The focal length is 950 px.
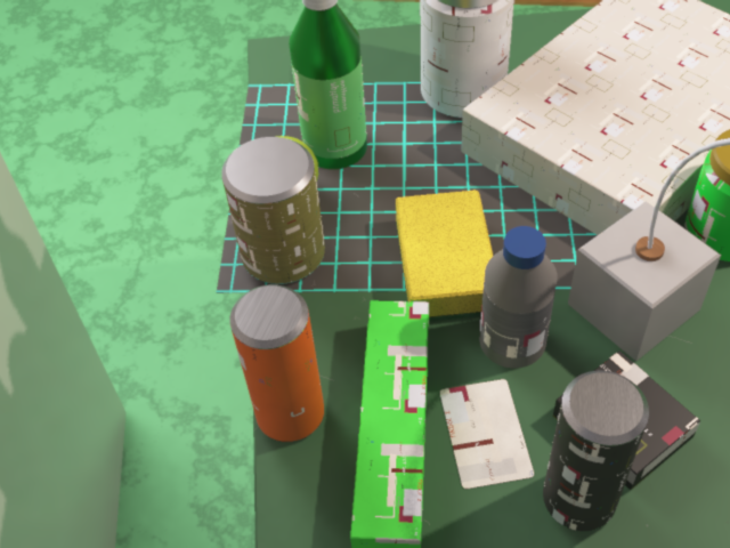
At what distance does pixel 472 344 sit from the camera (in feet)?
2.55

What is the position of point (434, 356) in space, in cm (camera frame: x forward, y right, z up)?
(77.1, 5.6, -6.7)

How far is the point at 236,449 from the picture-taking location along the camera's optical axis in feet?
5.16

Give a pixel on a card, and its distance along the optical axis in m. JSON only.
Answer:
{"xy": [486, 434], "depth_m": 0.723}

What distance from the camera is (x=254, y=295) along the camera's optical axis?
2.132 feet

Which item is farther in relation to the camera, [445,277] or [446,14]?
[446,14]

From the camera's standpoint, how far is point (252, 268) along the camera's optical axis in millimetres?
817

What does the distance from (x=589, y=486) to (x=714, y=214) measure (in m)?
0.29

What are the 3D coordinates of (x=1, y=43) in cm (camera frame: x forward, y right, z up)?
(227.8, -85.9, 54.4)

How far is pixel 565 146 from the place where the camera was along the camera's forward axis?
835 millimetres

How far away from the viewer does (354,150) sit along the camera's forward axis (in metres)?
0.90

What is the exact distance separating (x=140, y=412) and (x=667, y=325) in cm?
108.8

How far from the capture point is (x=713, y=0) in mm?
1044

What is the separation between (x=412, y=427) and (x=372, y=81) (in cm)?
42.8

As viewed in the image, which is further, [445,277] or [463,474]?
[445,277]

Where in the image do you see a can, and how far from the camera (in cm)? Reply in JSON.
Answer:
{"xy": [275, 209], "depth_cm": 74.7}

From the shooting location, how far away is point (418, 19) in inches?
88.97

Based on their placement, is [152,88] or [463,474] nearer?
[463,474]

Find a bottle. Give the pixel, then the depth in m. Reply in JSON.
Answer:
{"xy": [518, 299], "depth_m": 0.692}

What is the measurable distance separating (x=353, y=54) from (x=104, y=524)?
914 mm
